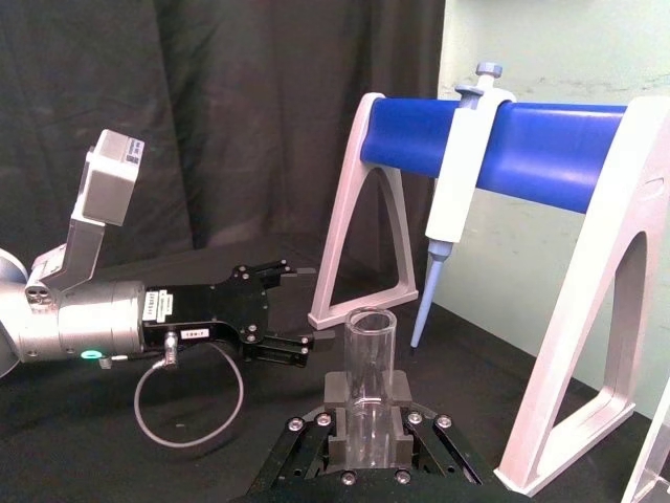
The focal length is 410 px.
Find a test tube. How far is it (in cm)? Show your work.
Location: (373, 356)
Opposite edges: (348, 387), (390, 388)
Span in pixels = √((390 − 348)² + (388 − 387)²) = 42 px
Real span ≈ 1.4 cm
Distance = focal length × real span ÷ span in pixels = 410 × 1.4 ÷ 42 = 13.7 cm
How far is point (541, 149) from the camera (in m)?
0.292
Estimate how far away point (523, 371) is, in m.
0.448
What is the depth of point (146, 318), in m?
0.313
